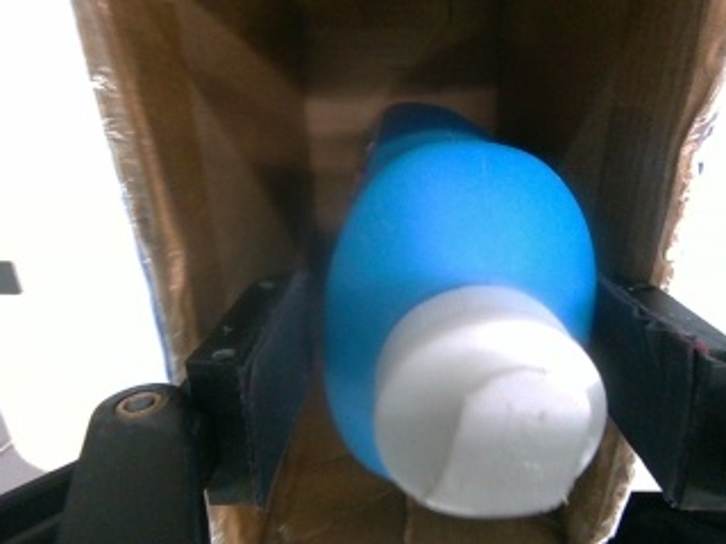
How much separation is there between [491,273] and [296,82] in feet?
0.566

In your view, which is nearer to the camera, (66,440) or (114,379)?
(114,379)

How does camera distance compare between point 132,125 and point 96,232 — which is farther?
point 96,232

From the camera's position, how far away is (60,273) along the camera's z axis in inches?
11.47

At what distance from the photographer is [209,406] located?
0.069m

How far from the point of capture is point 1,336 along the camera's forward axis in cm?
31.7

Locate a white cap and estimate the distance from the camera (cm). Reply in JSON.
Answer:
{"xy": [493, 397], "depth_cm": 5.3}

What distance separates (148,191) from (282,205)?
97 mm

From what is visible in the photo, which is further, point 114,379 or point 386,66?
point 114,379

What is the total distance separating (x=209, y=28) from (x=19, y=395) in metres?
0.317

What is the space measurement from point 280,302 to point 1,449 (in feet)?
4.632

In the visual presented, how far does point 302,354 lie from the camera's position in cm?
9.6

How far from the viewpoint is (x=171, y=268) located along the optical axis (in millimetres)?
95

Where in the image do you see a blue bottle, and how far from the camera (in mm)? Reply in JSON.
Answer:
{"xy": [452, 261], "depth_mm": 69}

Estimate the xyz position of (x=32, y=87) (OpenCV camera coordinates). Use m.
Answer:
(-0.160, -0.090, 0.251)

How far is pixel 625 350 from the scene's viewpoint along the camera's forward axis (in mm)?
76

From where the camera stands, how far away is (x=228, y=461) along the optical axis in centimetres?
7.1

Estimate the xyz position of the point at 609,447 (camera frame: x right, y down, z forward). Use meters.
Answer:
(0.046, 0.033, 0.089)

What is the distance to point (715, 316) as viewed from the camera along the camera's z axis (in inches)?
10.44
